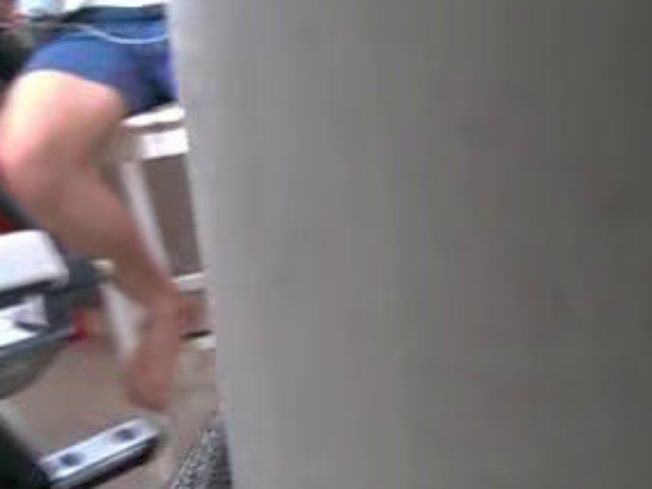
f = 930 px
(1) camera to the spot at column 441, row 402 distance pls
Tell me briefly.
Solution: Roughly 5.0 centimeters.
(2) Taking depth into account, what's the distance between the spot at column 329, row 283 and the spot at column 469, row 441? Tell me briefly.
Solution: Somewhere around 1.2 centimeters.
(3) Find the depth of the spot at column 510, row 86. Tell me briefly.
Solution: Approximately 4.2 centimeters.
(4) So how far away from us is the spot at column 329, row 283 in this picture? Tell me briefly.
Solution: 5.1 centimeters.
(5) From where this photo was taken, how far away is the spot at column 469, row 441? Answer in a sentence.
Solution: Its depth is about 5.0 centimeters.
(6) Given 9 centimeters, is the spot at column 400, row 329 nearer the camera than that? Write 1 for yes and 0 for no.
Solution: 1
